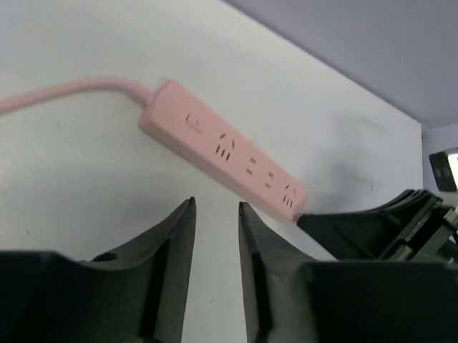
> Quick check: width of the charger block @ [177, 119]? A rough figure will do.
2 in
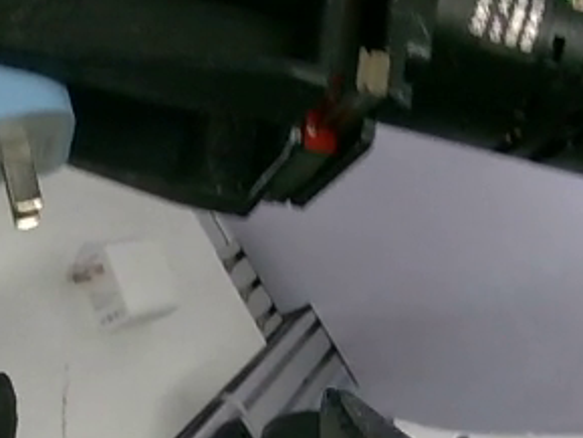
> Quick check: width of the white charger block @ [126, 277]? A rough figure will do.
3 in
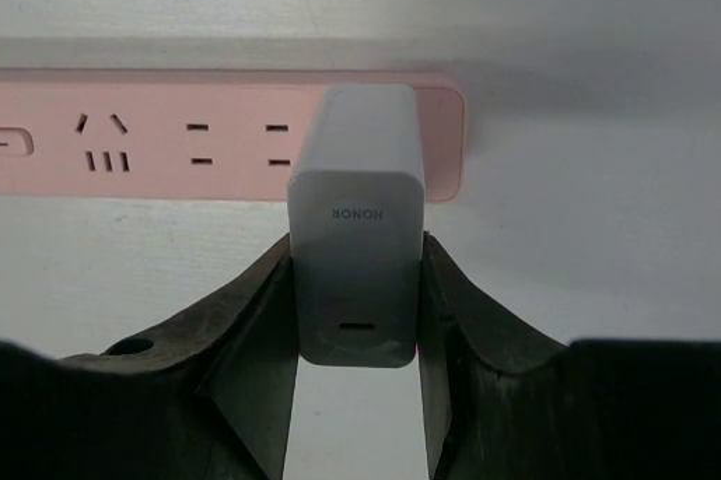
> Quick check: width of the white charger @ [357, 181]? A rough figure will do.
1 in
